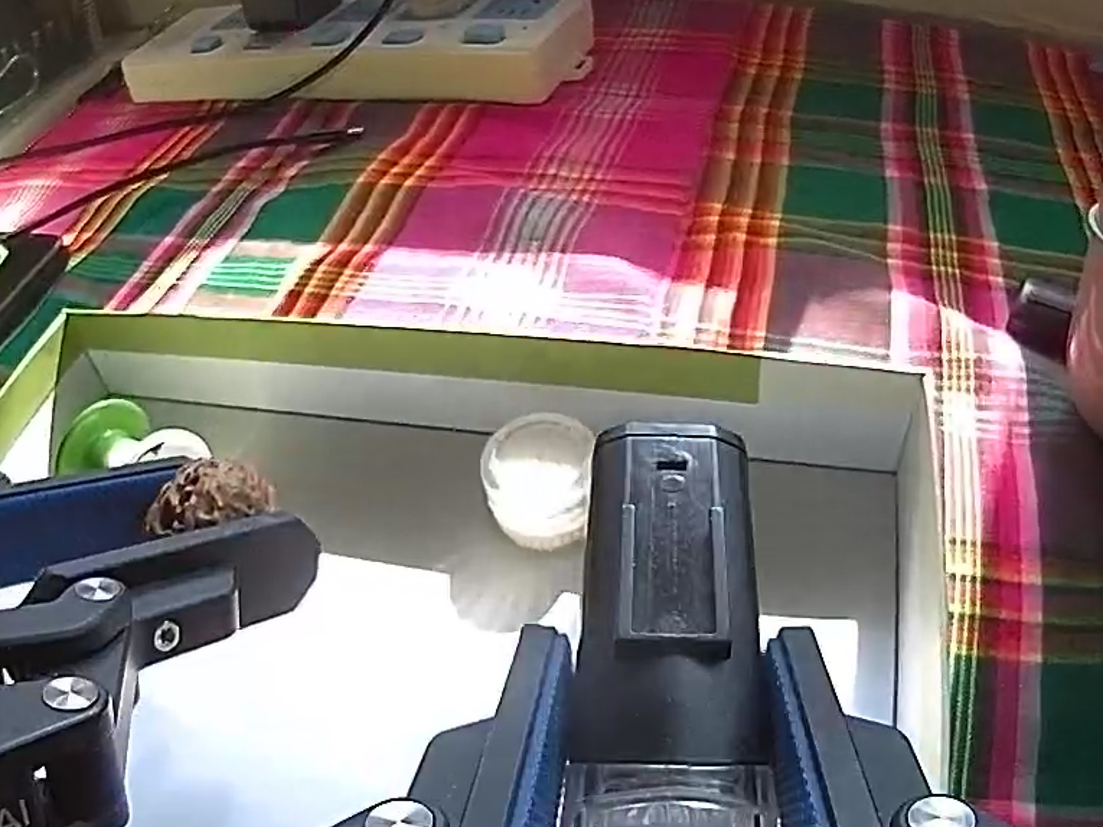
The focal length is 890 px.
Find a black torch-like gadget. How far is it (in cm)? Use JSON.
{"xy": [666, 708], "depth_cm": 10.4}
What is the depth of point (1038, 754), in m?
0.164
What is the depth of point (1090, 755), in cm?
16.2
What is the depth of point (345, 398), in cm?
22.4
